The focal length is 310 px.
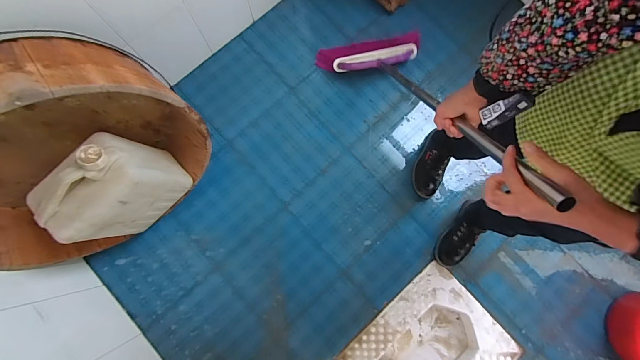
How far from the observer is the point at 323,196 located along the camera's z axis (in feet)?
3.448

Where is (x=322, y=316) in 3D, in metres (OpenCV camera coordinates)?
(0.007, 0.436, 0.992)

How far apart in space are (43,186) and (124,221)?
184 millimetres

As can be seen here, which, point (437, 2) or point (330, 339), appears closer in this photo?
point (330, 339)

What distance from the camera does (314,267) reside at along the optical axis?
3.337ft

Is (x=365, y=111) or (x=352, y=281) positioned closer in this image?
(x=352, y=281)

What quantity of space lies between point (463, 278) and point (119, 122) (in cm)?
111.8

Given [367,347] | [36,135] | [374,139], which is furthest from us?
[374,139]

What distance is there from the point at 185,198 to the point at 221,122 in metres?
0.286

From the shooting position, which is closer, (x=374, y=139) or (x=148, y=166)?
(x=148, y=166)

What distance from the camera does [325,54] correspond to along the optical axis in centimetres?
110.3

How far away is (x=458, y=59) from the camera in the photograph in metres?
1.129

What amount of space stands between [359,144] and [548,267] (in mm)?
748

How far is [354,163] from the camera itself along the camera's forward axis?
1073mm

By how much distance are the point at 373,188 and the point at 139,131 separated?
2.465 feet

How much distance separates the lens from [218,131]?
1069mm

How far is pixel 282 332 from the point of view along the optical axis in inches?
38.67

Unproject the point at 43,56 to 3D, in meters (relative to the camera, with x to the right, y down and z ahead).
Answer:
(-0.514, -0.229, 0.577)

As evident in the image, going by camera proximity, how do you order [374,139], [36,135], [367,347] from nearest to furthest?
[36,135], [367,347], [374,139]

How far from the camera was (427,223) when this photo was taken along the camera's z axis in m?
1.032

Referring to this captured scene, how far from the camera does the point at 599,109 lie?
0.437 metres

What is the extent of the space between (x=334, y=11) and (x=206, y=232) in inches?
35.95

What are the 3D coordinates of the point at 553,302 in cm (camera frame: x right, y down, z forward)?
(74.5, 39.0, 99.0)
